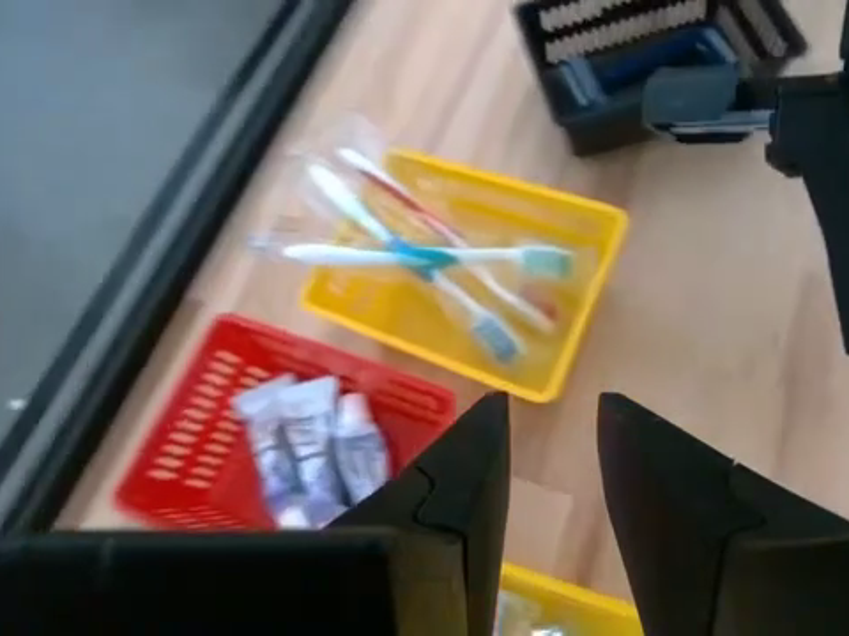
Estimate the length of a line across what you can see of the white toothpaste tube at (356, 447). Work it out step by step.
True size ~ 2.8 cm
Edges: (334, 454), (383, 440)
Size in pixels = sqrt((383 - 334)**2 + (454 - 440)**2) = 51 px
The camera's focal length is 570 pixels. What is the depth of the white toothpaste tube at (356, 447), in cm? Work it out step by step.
Distance = focal length * true size / size in pixels = 570 * 2.8 / 51 = 31.3 cm
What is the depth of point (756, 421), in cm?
30.6
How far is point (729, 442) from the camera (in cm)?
30.4
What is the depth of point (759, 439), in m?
0.30
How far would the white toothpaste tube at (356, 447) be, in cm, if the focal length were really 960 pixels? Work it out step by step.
Distance = focal length * true size / size in pixels = 960 * 2.8 / 51 = 52.7 cm
